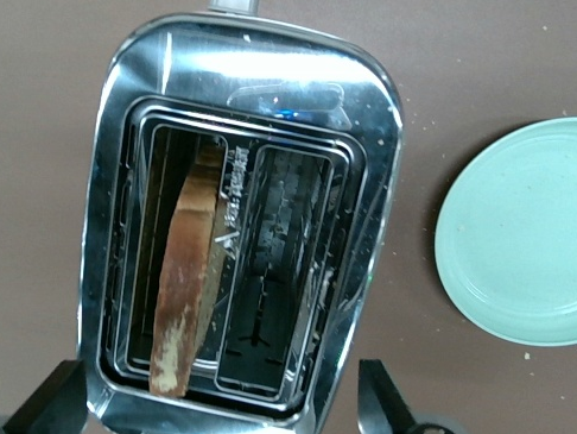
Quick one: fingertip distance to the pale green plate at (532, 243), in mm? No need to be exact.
345 millimetres
